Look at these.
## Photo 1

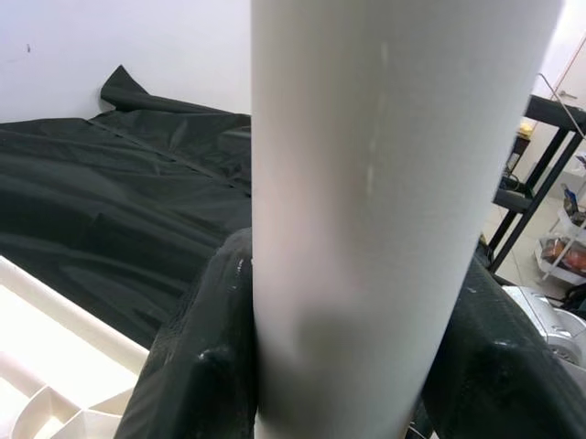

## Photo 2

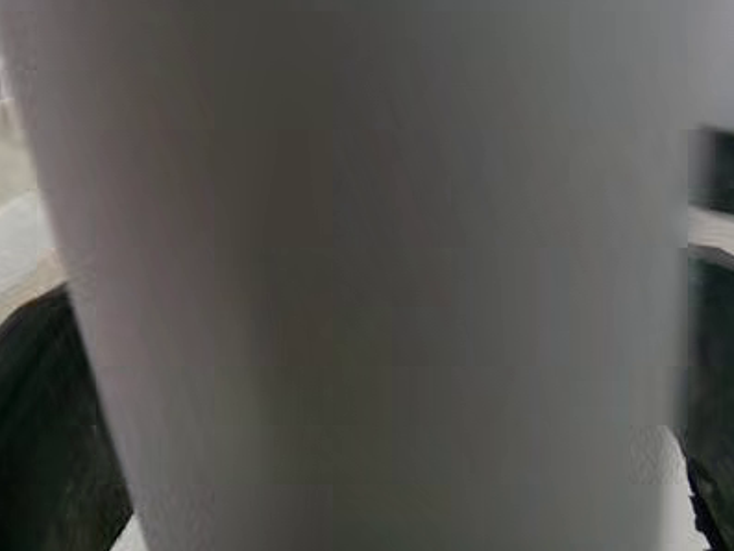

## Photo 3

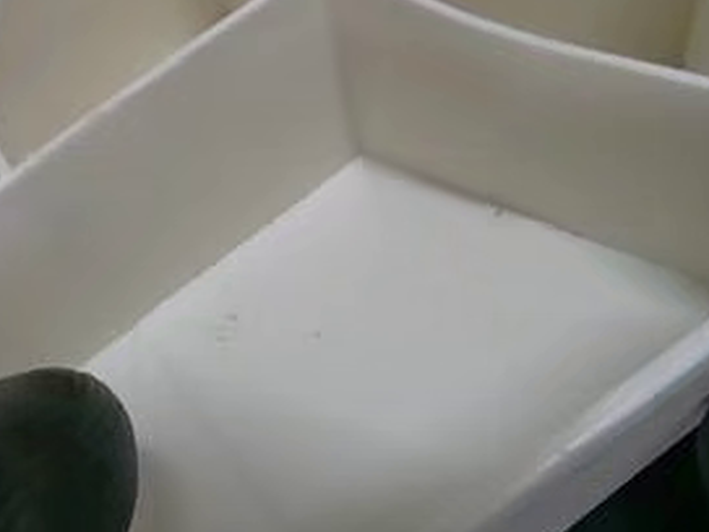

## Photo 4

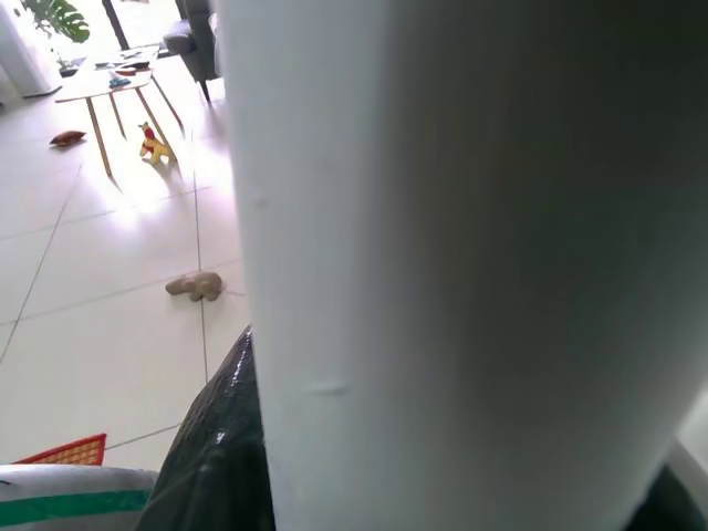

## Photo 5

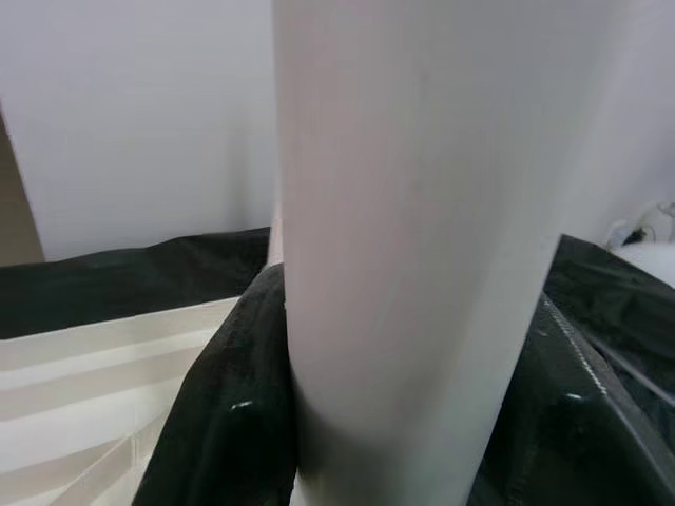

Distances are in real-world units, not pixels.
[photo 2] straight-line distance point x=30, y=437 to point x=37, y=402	0.3 centimetres.
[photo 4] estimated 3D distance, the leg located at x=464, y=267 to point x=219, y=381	4.5 centimetres.
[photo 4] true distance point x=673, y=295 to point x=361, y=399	4.1 centimetres.
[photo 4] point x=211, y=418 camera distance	6.7 centimetres.
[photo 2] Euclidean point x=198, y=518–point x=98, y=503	1.1 centimetres.
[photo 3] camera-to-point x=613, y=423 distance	8.8 centimetres.
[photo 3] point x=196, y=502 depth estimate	11.0 centimetres.
